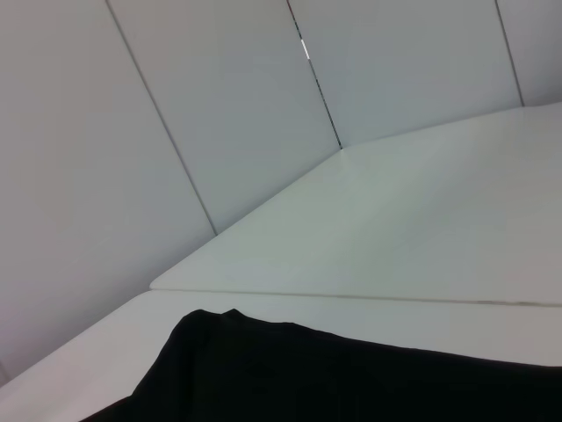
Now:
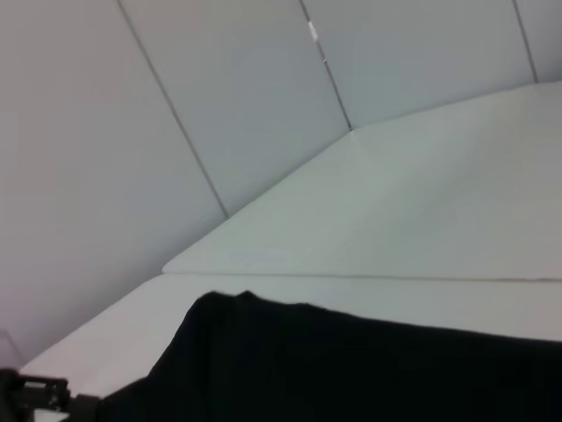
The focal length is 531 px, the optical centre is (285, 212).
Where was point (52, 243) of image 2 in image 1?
[40, 258]
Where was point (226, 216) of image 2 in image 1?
[215, 233]
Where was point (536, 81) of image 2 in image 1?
[522, 104]
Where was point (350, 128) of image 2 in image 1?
[341, 147]
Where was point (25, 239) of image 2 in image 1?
[13, 254]
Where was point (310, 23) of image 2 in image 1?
[302, 41]
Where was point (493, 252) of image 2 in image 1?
[478, 275]
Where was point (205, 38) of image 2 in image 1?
[197, 56]
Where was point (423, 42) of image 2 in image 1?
[413, 64]
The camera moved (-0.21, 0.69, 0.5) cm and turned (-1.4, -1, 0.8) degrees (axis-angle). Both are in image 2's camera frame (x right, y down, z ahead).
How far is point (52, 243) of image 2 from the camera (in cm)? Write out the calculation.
Match in image 1: (40, 258)
Lens distortion: small
Corrected for the turn = (40, 258) rotated by (1.4, 1, -0.8) degrees = (52, 248)
Disparity in y = 248 − 243 = 5 px, too small to triangulate
Depth ≈ 76.8 cm
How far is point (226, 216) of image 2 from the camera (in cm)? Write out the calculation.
Match in image 1: (215, 233)
Lens distortion: small
Corrected for the turn = (215, 233) rotated by (1.4, 1, -0.8) degrees = (225, 221)
Disparity in y = 221 − 216 = 5 px, too small to triangulate
Depth ≈ 95.3 cm
